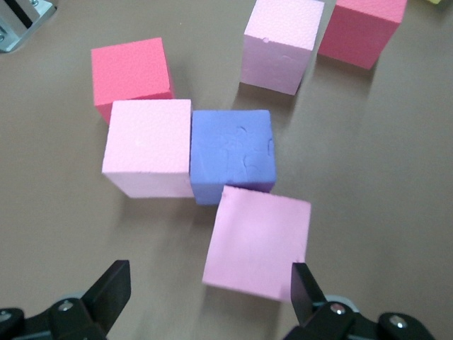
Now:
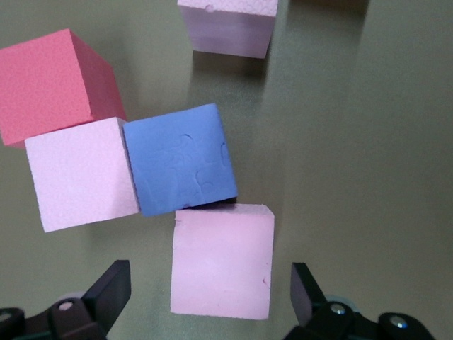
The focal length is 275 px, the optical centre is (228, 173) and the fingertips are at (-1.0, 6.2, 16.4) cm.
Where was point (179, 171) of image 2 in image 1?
[230, 152]
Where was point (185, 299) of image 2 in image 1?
[218, 270]
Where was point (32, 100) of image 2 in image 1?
[124, 77]
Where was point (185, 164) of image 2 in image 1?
[236, 148]
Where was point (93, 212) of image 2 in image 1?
[150, 164]
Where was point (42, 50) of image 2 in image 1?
[138, 48]
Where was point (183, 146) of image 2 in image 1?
[238, 135]
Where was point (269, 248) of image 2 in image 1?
[305, 231]
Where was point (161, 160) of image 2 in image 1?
[217, 142]
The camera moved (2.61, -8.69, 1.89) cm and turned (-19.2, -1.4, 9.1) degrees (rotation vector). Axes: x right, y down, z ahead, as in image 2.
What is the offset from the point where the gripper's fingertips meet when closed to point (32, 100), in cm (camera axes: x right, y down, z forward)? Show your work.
Same point in image 1: (124, 77)
Lens distortion: small
With the camera's turn undone = (124, 77) rotated by (19.2, 1.4, -9.1) degrees = (88, -20)
Shift in y = -20 − 100 = -120 px
Pixels from centre = -20 − 173 = -193 px
Depth = (focal length × move down − pixels from centre × move ahead) ÷ shift = (275 × (-8.69) − (-193) × 1.89) ÷ (-120) = (-2389.75 − (-364.77)) ÷ (-120) = -2024.98 ÷ (-120) = 16.9 cm
Right of the camera = (x − centre x) × depth ÷ focal length = (32 − 228) × 16.9 ÷ 275 = -12.0 cm
Down from the camera = (y − centre y) × depth ÷ focal length = (100 − 173) × 16.9 ÷ 275 = -4.5 cm
From the fingertips = (right, down, depth) − fingertips = (-12.0, -4.5, 16.9) − (-1.0, 6.2, 16.4) = (-11.0, -10.7, 0.5) cm
Between the fingers? no
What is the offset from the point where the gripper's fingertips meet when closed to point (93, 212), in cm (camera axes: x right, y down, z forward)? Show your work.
Same point in image 1: (150, 164)
Lens distortion: small
With the camera's turn undone = (150, 164) rotated by (19.2, 1.4, -9.1) degrees = (145, 81)
Shift in y = 81 − 212 = -131 px
Pixels from centre = 81 − 173 = -92 px
Depth = (focal length × move down − pixels from centre × move ahead) ÷ shift = (275 × (-8.69) − (-92) × 1.89) ÷ (-131) = (-2389.75 − (-173.88)) ÷ (-131) = -2215.87 ÷ (-131) = 16.9 cm
Right of the camera = (x − centre x) × depth ÷ focal length = (93 − 228) × 16.9 ÷ 275 = -8.3 cm
Down from the camera = (y − centre y) × depth ÷ focal length = (212 − 173) × 16.9 ÷ 275 = 2.4 cm
From the fingertips = (right, down, depth) − fingertips = (-8.3, 2.4, 16.9) − (-1.0, 6.2, 16.4) = (-7.3, -3.8, 0.5) cm
Between the fingers? no
